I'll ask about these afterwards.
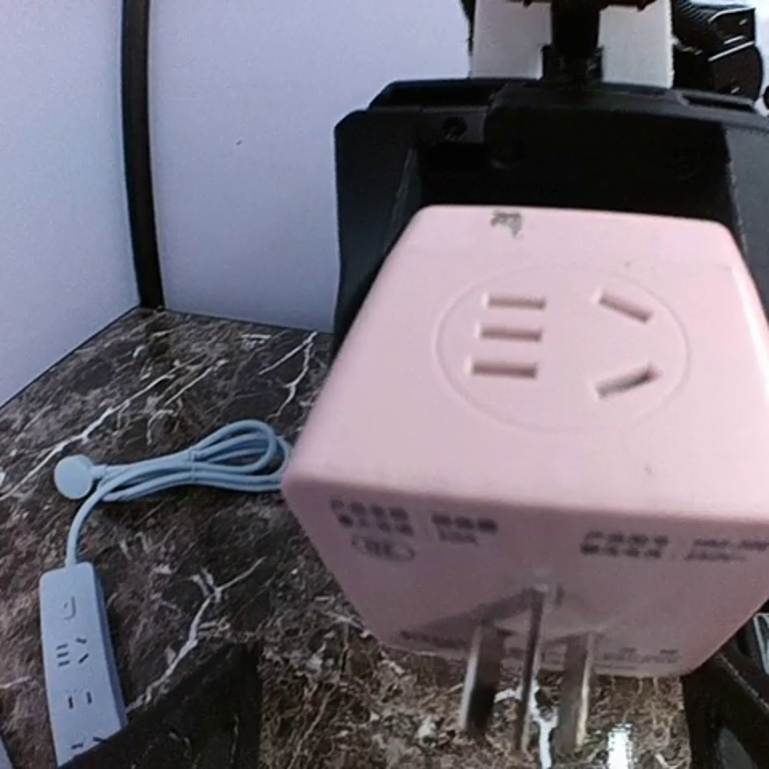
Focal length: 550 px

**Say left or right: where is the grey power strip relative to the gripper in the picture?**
Left

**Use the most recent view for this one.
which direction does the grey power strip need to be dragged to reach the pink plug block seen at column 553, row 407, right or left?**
Right

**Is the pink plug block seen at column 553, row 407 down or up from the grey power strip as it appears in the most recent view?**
Up

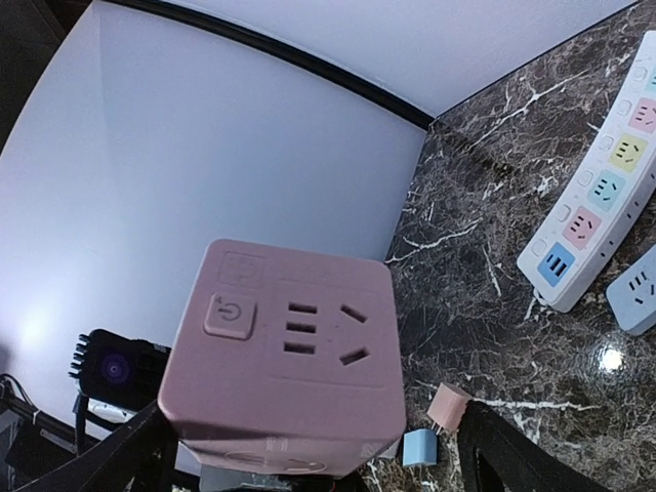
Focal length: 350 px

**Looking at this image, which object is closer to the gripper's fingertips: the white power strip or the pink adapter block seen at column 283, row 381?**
The pink adapter block

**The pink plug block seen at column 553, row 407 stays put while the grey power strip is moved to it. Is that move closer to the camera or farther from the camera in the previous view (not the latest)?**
Closer

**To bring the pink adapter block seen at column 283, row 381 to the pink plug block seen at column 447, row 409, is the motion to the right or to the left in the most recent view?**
Right

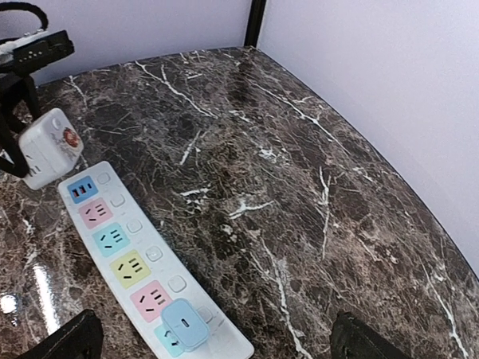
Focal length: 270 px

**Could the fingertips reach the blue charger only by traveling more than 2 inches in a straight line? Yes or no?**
Yes

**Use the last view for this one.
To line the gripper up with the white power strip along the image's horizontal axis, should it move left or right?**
Left

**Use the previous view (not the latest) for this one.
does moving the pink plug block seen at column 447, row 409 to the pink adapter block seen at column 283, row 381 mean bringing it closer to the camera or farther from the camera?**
Closer

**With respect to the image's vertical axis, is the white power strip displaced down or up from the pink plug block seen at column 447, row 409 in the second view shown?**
Up

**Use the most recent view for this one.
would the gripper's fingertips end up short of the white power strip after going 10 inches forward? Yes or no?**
No

